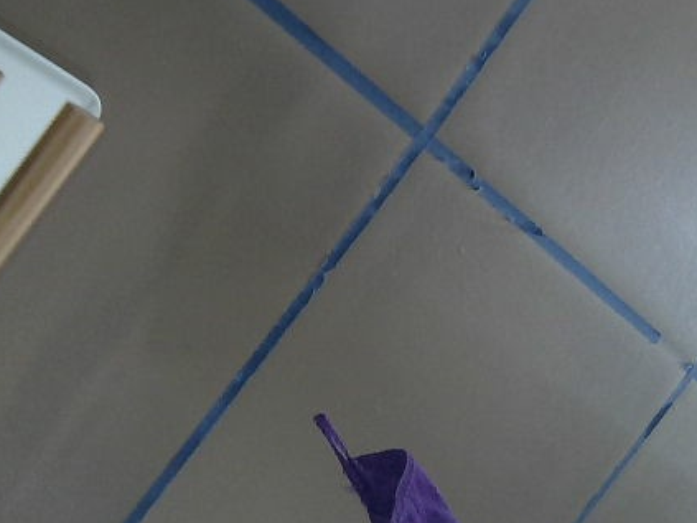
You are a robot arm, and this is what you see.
Operator: Please report the distance between the lens and pixel <531, 12>. Give it in centimetres.
Robot: 46.4cm.
Operator: Looking at this photo, would you say pixel <572, 408> is nearer to the camera than pixel <259, 505>? (Y/N)
Robot: N.
Operator: When you look at this photo, can you tell me which of the two, pixel <518, 342> or pixel <45, 235>, is positioned farther away from the camera that took it?
Robot: Pixel <518, 342>.
Operator: Estimate how far from the lens pixel <612, 286> is. Give it in centimetres.
Robot: 60.1cm.
Operator: Would pixel <96, 235> be more than 64cm from the camera in this shot? (Y/N)
Robot: N.
